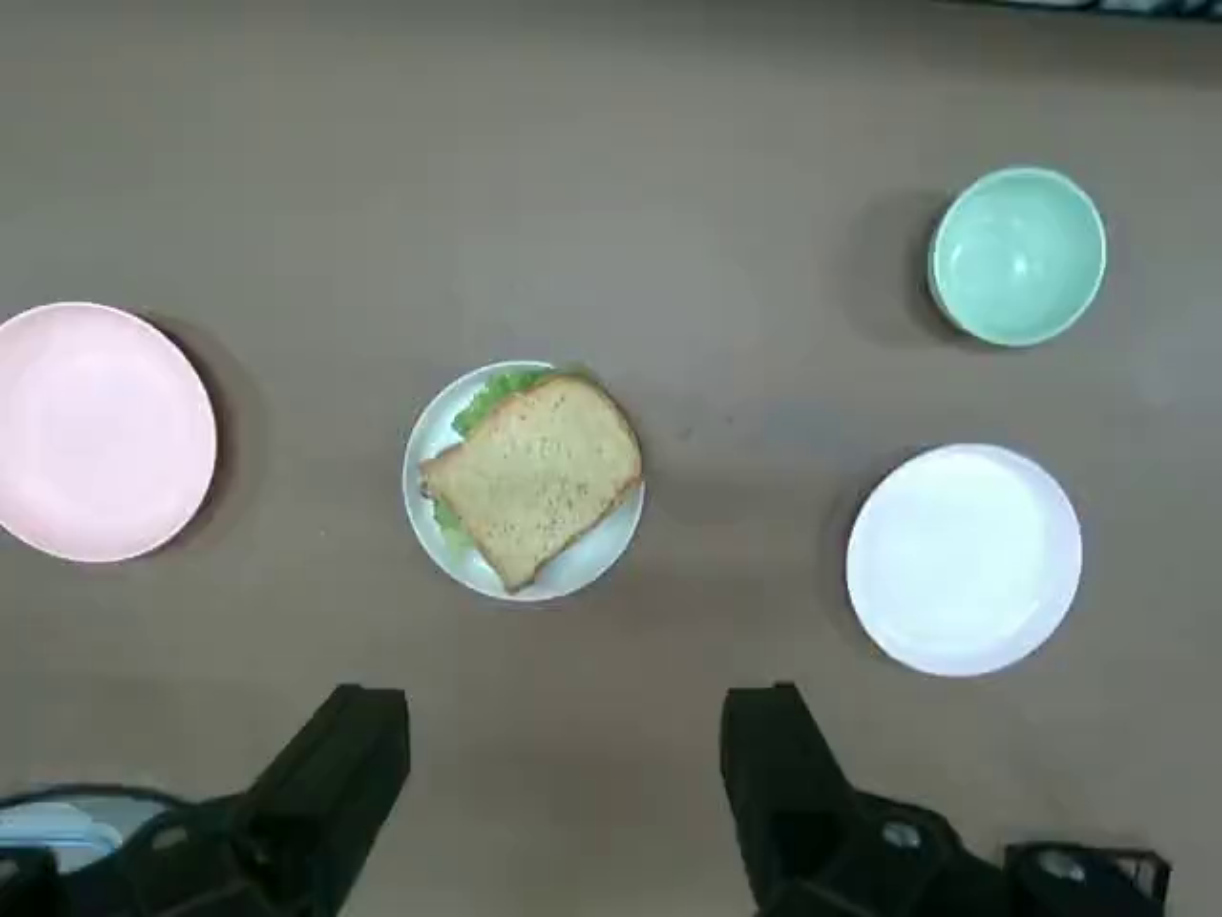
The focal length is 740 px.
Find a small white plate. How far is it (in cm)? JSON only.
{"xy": [965, 543], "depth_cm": 58.4}
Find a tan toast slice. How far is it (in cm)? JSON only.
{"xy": [548, 463], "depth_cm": 51.5}
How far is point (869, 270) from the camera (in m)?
0.56
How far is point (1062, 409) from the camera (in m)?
0.57
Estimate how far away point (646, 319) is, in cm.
56.8
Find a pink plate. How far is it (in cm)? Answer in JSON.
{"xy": [107, 425], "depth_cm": 58.0}
